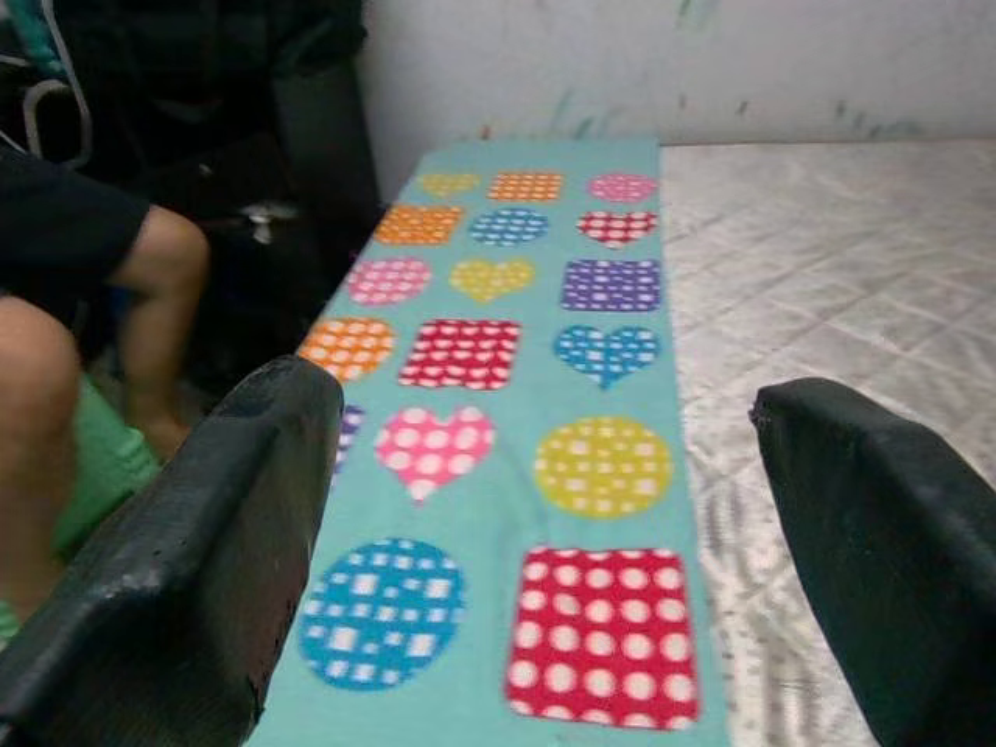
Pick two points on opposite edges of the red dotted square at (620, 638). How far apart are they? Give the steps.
True span: about 13.7 cm
Endpoints: (513, 637), (693, 640)
Span in pixels = sqrt((693 - 513)^2 + (640 - 637)^2) = 180 px
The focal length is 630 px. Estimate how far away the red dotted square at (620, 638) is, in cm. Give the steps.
Depth = focal length * true span / span in pixels = 630 * 13.7 / 180 = 48.0 cm
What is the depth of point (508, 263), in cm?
94.8
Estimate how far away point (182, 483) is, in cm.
6.3
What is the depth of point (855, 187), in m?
1.068
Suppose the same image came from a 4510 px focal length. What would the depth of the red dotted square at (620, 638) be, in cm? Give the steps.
Depth = focal length * true span / span in pixels = 4510 * 13.7 / 180 = 343.3 cm
